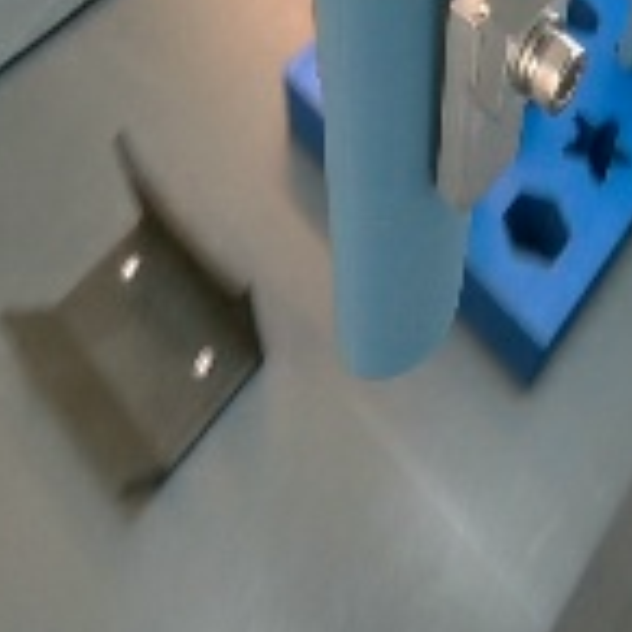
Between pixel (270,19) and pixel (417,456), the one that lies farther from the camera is pixel (270,19).
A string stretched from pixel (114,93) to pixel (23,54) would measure 8.4 cm.
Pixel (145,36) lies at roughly 55.3 cm from the camera.
